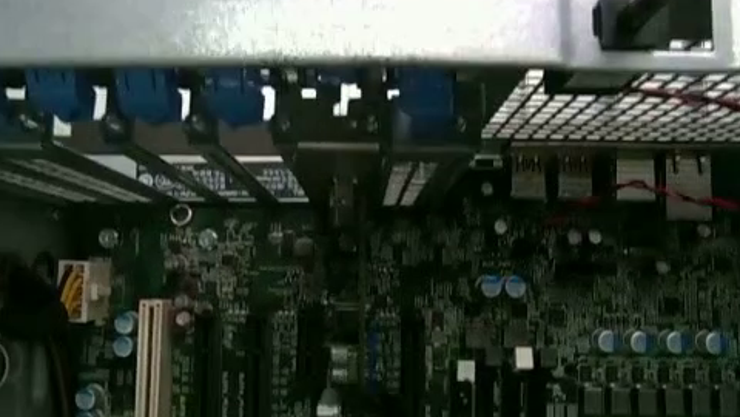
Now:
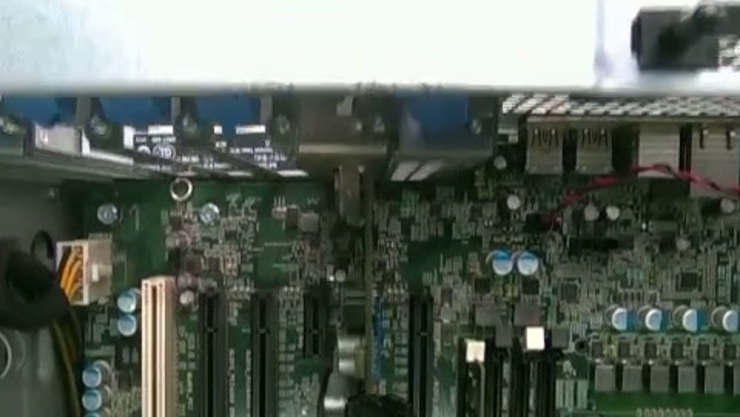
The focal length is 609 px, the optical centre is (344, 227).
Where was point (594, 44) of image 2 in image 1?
[560, 23]
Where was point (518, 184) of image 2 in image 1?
[505, 211]
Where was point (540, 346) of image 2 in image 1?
[529, 366]
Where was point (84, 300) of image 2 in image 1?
[82, 317]
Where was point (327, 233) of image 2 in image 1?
[321, 259]
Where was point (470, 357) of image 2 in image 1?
[461, 376]
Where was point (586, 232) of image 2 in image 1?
[571, 257]
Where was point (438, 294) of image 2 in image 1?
[429, 317]
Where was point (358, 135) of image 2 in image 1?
[353, 132]
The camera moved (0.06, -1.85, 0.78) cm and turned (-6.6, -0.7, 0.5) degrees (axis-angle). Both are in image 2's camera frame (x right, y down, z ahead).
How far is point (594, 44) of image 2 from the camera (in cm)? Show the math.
Same point in image 1: (560, 23)
Lens distortion: small
With the camera's turn undone = (560, 23) rotated by (6.6, 0.7, -0.5) degrees = (577, -62)
Disparity in y = -62 - 44 = -106 px
Pixels from centre = -62 - 227 = -289 px
Depth = (focal length * move down - pixels from centre * move ahead) / disparity = (609 * (-1.85) - (-289) * 0.78) / (-106) = (-1126.65 - (-225.42)) / (-106) = -901.23 / (-106) = 8.5 cm
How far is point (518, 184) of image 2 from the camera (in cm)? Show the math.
Same point in image 1: (505, 211)
Lens distortion: small
With the camera's turn undone = (505, 211) rotated by (6.6, 0.7, -0.5) degrees = (514, 139)
Disparity in y = 139 - 184 = -45 px
Pixels from centre = 139 - 227 = -88 px
Depth = (focal length * move down - pixels from centre * move ahead) / disparity = (609 * (-1.85) - (-88) * 0.78) / (-45) = (-1126.65 - (-68.64)) / (-45) = -1058.01 / (-45) = 23.5 cm
